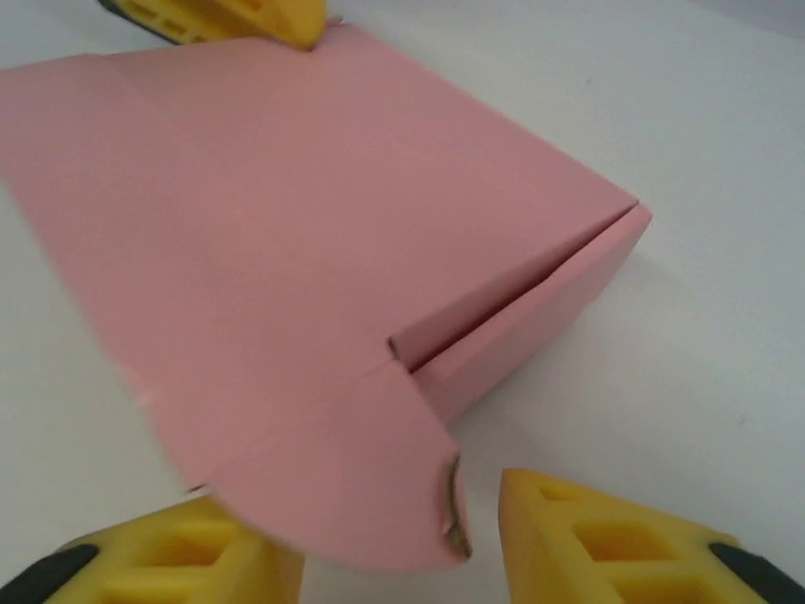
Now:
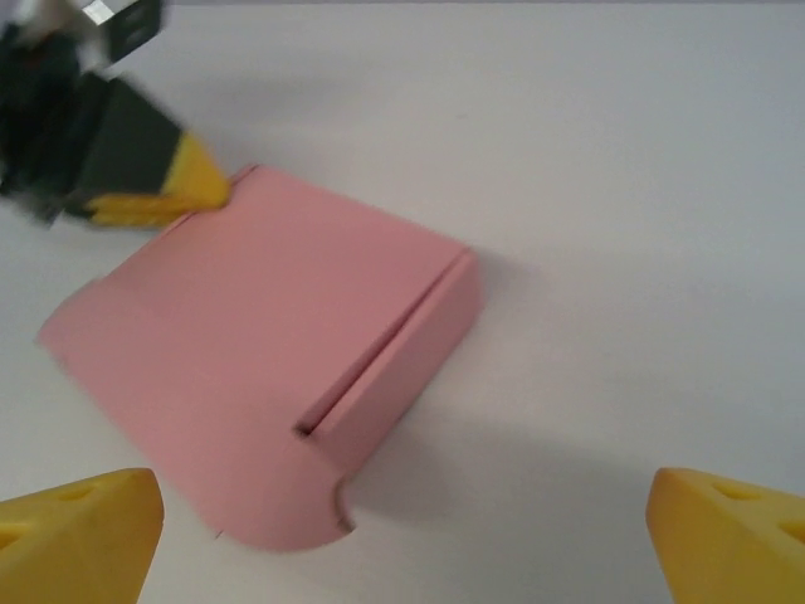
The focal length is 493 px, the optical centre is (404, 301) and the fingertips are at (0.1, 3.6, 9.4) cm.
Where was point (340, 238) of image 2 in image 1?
[463, 134]
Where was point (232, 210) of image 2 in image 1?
[318, 59]
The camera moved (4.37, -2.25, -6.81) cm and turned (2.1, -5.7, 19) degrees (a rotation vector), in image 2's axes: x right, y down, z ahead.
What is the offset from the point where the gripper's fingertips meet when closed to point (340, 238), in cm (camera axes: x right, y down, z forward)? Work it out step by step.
Same point in image 1: (463, 134)
Lens distortion: small
With the camera's turn undone = (463, 134) rotated by (-2.1, 5.7, -19) degrees = (456, 134)
Shift in x = 456 - 340 = 116 px
Pixels from centre = 456 - 404 = 52 px
Depth = (focal length · move right - pixels from centre · move ahead) / shift = (493 · 4.37 - 52 · (-6.81)) / 116 = (2154.41 - (-354.12)) / 116 = 2508.53 / 116 = 21.6 cm
Right of the camera = (x - centre x) · depth / focal length = (340 - 404) · 21.6 / 493 = -2.8 cm
Down from the camera = (y - centre y) · depth / focal length = (238 - 301) · 21.6 / 493 = -2.8 cm
Offset = (right, down, depth) - fingertips = (-2.8, -2.8, 21.6) - (0.1, 3.6, 9.4) = (-2.9, -6.4, 12.2) cm
Between the fingers? no
